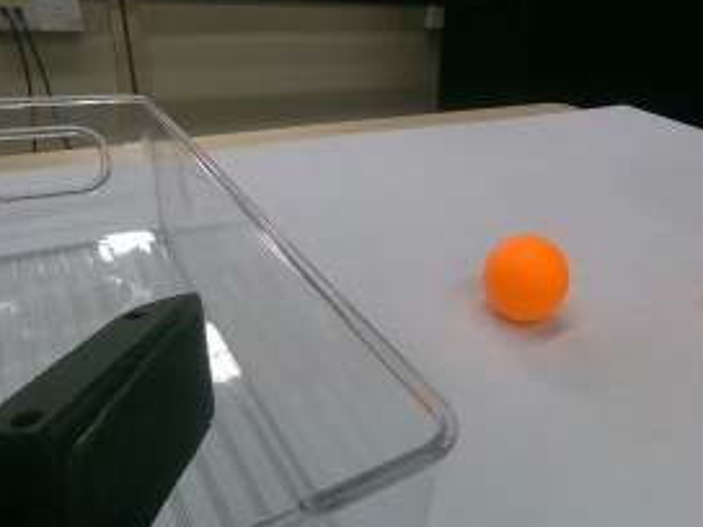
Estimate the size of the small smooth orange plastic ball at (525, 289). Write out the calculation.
Real size ≈ 3.8 cm
Opposite edges: (525, 236), (525, 321)
Size in the image = 321 − 236 = 85 px
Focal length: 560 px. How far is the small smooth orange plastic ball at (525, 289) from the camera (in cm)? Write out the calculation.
Distance from the camera = focal length × real size / size in the image = 560 × 3.8 / 85 = 25.0 cm
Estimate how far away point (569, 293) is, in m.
0.293
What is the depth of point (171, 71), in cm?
139.9
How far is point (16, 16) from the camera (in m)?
1.142
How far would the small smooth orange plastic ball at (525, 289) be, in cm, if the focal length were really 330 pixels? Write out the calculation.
Distance from the camera = focal length × real size / size in the image = 330 × 3.8 / 85 = 14.8 cm
